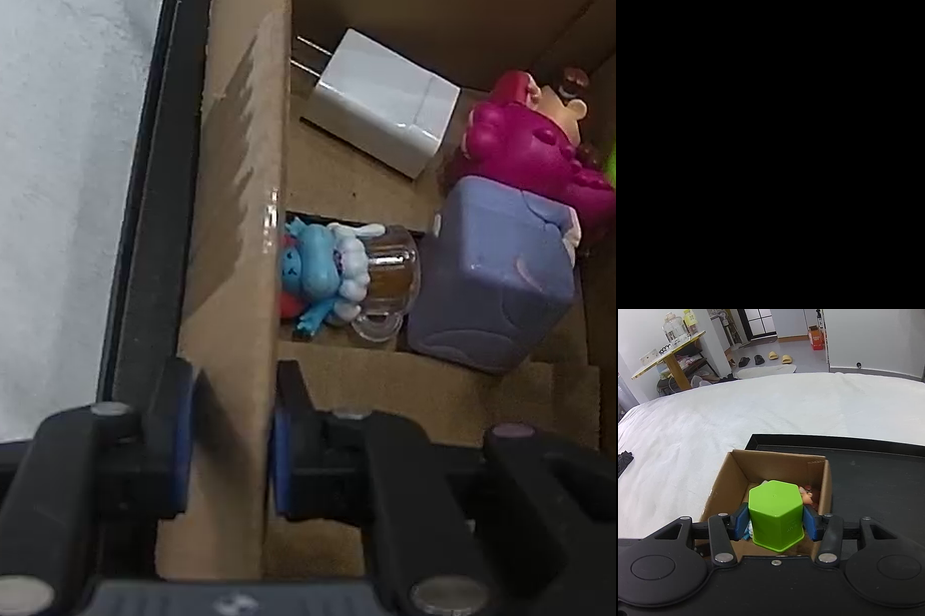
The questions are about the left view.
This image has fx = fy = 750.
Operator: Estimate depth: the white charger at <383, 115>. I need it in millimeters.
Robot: ~245 mm
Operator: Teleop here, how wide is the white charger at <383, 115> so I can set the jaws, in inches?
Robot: ~1.9 in
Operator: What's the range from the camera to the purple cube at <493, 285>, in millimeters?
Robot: ~200 mm
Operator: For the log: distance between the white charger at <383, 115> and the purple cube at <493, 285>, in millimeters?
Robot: ~73 mm
